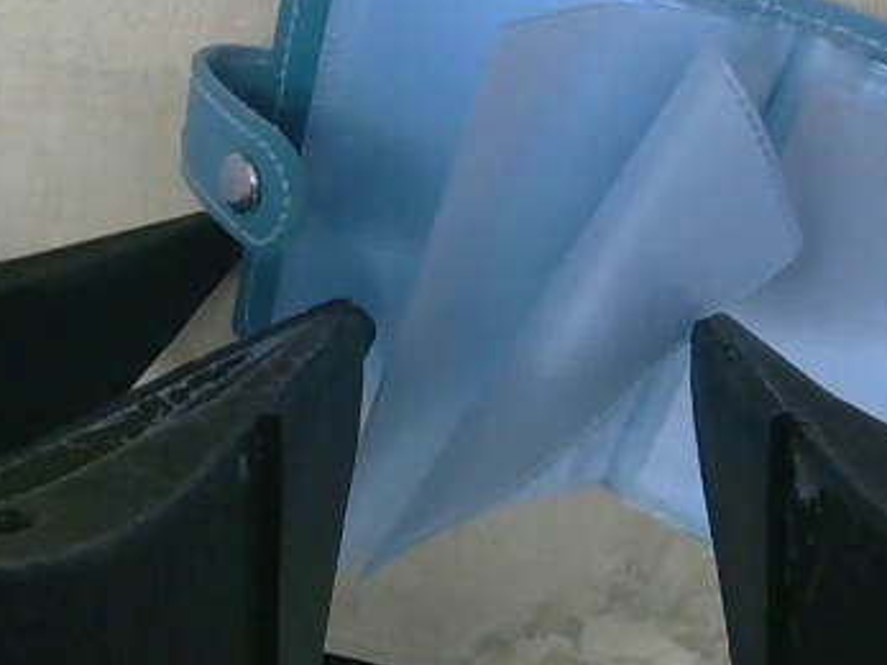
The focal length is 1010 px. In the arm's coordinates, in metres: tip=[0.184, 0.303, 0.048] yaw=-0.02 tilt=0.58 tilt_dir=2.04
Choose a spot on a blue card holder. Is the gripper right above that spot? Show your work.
Blue card holder: pixel (548, 139)
Where the gripper would land: (556, 289)
Error right in the image ≈ -0.002 m
Error up in the image ≈ 0.025 m
Image right, in the arm's axes = (cos(yaw), sin(yaw)) = (cos(-0.02), sin(-0.02)) = (1.000, -0.020)
Image up, in the arm's axes = (-sin(yaw), cos(yaw)) = (0.020, 1.000)
Move = error right × image right + error up × image up = -0.002 × (1.000, -0.020) + 0.025 × (0.020, 1.000) = (-0.002, 0.025) m
Goal = tip + move = (0.184, 0.303) + (-0.002, 0.025) = (0.182, 0.328) m
Length of the move = √((-0.002)² + 0.025²) = 0.025 m
Lined up (within 0.02 m)? 0.025 ≥ 0.02, so no
